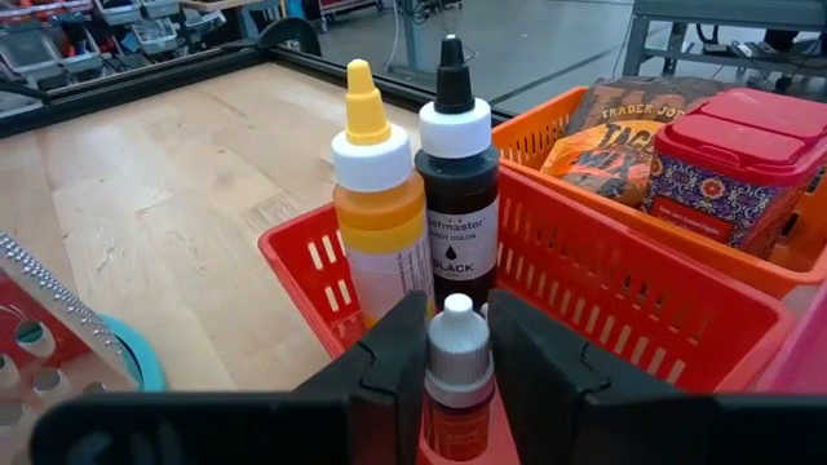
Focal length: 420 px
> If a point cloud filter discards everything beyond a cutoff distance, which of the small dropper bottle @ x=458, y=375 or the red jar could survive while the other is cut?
the small dropper bottle
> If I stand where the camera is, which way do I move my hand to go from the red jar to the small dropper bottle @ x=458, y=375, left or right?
left
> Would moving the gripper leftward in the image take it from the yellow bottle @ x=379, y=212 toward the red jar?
no
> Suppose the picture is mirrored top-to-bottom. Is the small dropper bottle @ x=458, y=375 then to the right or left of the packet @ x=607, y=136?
left
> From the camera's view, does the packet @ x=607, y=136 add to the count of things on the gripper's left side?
no
